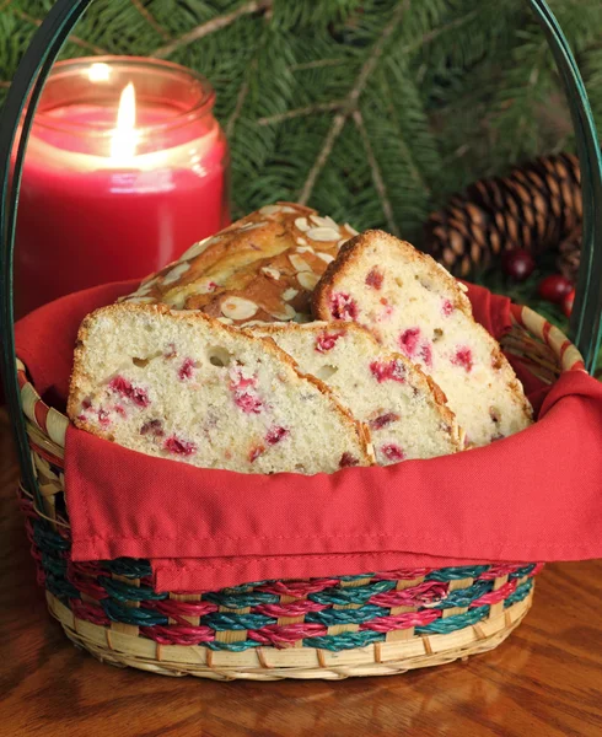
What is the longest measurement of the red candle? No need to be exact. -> I'd guess 137mm.
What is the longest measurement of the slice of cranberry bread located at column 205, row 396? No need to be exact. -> I'd guess 109mm.
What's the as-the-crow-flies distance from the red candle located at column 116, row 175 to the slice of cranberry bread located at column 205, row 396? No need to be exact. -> About 200mm, straight-line.
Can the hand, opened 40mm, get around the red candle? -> No.
